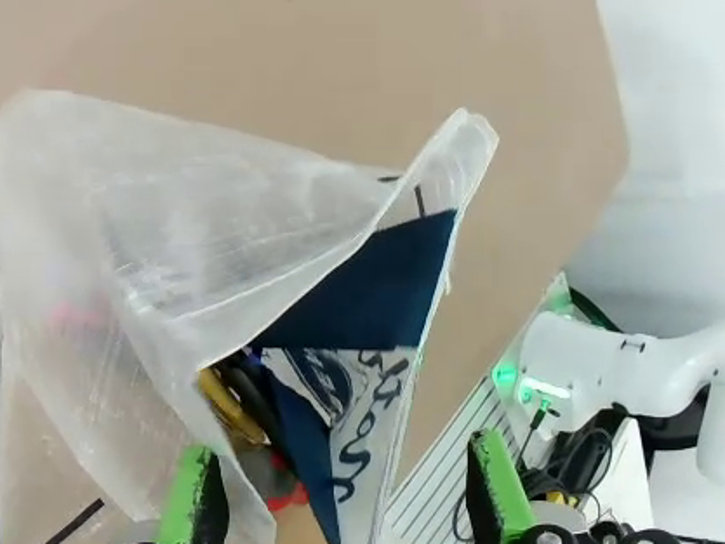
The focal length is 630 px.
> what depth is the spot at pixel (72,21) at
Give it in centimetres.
29.0 centimetres
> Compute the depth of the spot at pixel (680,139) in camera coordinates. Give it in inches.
42.3 inches
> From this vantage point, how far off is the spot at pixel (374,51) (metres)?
0.440 metres
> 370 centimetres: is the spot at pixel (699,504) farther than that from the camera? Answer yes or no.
no
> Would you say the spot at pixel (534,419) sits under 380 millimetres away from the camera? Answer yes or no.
no
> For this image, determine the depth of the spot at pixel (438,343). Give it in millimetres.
533 millimetres
